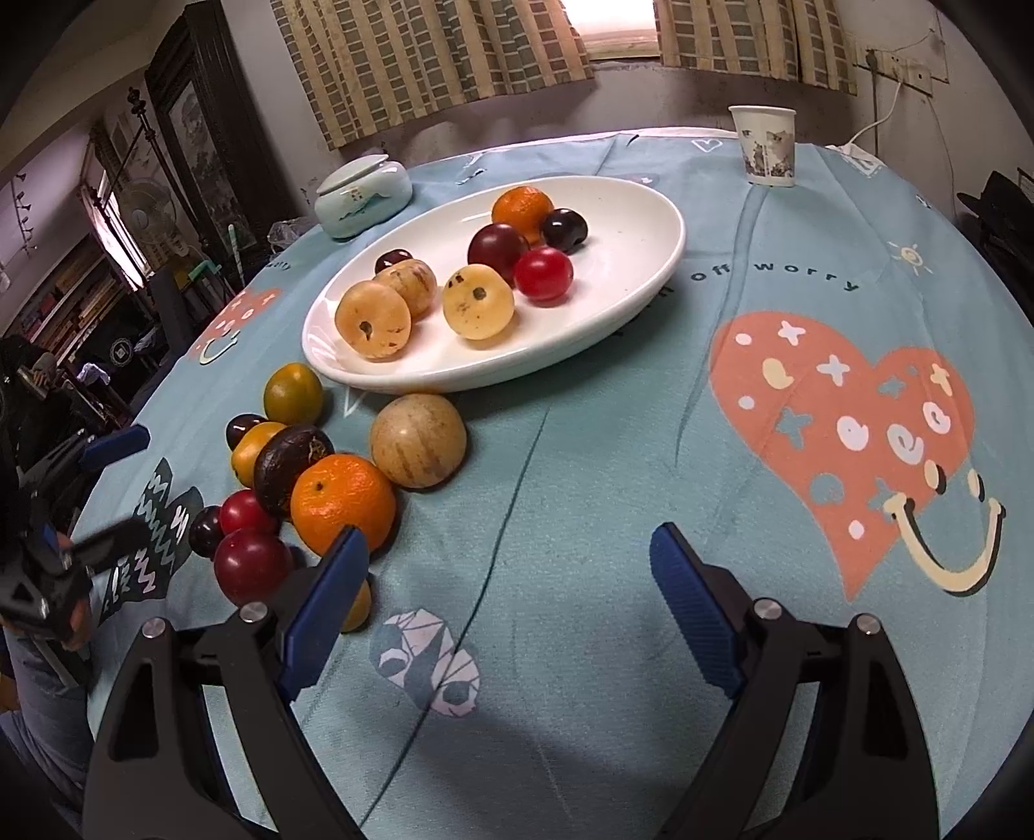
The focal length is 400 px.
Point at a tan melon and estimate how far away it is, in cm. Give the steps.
Pixel: (417, 440)
Opposite edges: (385, 474), (454, 405)
Size in pixels = sqrt((454 - 385)**2 + (474 - 405)**2) = 98 px
Actual size ~ 4.0 cm
Depth = focal length * actual size / size in pixels = 400 * 4.0 / 98 = 16.3 cm
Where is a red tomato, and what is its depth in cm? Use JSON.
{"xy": [543, 273], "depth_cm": 20.0}
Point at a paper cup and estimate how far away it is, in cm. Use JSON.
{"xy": [766, 154], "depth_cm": 25.5}
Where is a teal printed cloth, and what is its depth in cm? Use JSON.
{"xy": [808, 272], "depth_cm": 18.4}
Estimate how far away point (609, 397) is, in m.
0.168
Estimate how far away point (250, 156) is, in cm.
104.0
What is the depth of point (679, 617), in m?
0.086
